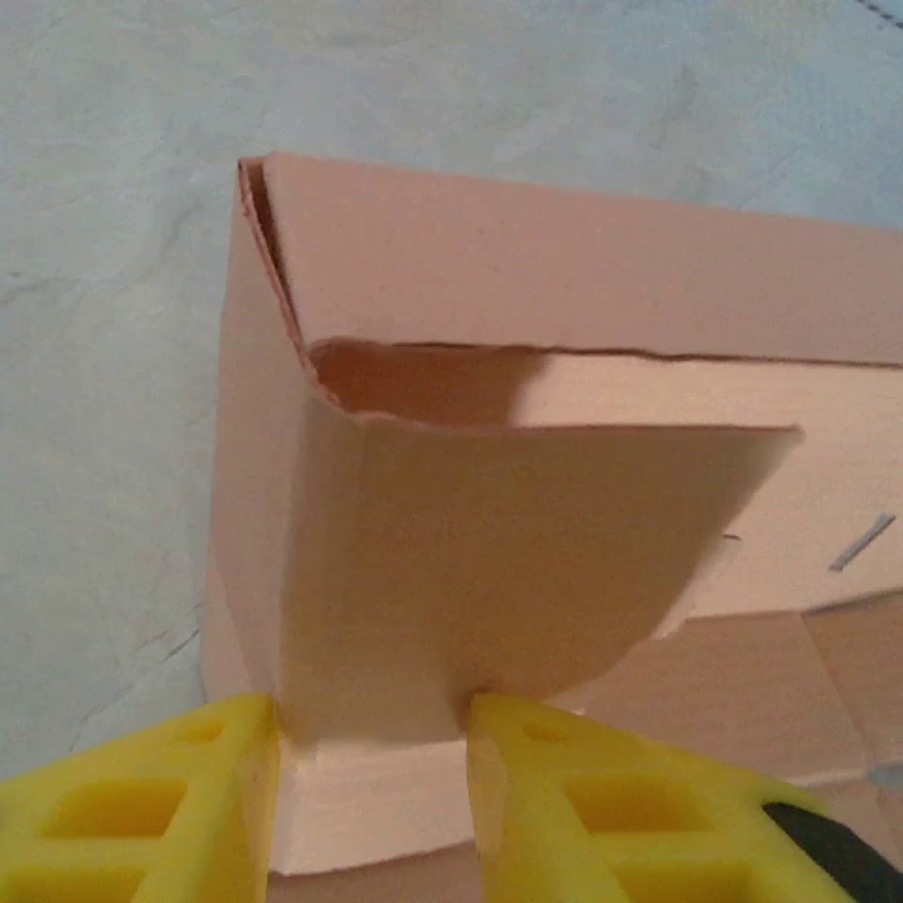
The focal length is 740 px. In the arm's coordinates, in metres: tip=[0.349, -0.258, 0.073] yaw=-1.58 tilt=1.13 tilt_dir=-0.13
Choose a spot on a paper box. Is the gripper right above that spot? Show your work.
Paper box: at (512, 405)
Going straight down, the gripper lands at: (371, 733)
Gap right in the image ≈ 0.005 m
Gap up in the image ≈ 0.021 m
Image right, in the arm's axes = (cos(yaw), sin(yaw)) = (cos(-1.58), sin(-1.58)) = (-0.009, -1.000)
Image up, in the arm's axes = (-sin(yaw), cos(yaw)) = (1.000, -0.009)
Move = gap right × image right + gap up × image up = 0.005 × (-0.009, -1.000) + 0.021 × (1.000, -0.009) = (0.021, -0.005) m
Goal = tip + move = (0.349, -0.258) + (0.021, -0.005) = (0.370, -0.263) m
Distance to move = √(0.021² + (-0.005)²) = 0.022 m
Lined up (within 0.02 m)? 0.022 ≥ 0.02, so no
